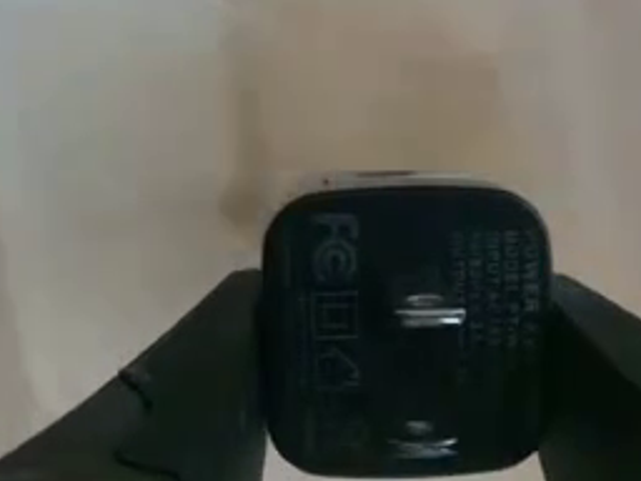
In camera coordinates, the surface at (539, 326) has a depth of 4 in.
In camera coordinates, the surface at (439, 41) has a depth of 5 in.
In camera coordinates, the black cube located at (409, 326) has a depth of 4 in.
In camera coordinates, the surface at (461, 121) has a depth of 5 in.
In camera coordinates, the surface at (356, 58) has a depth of 5 in.
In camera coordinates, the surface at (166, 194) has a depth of 5 in.
